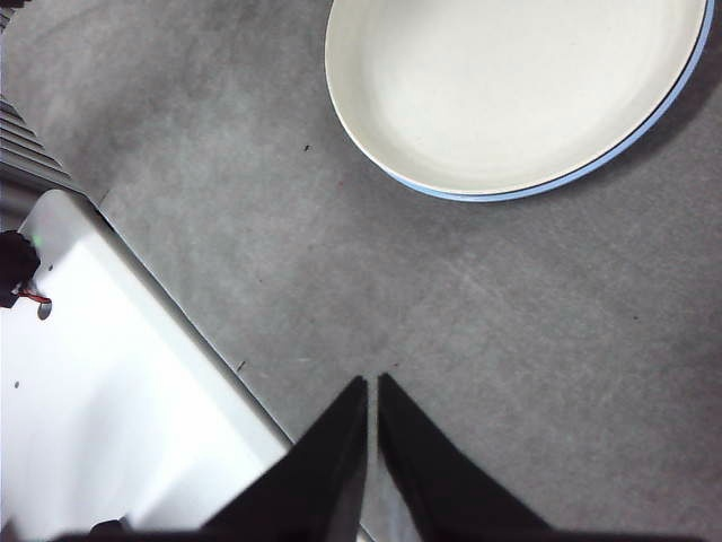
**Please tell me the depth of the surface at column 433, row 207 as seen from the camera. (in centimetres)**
30.8 cm

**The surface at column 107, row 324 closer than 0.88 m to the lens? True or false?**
True

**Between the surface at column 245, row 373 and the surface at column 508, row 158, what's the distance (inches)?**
8.5 in

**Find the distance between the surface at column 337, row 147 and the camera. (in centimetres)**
34.9 cm

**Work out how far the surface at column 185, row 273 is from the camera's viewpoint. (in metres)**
0.386 m

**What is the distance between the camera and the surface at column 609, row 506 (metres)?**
0.235 m

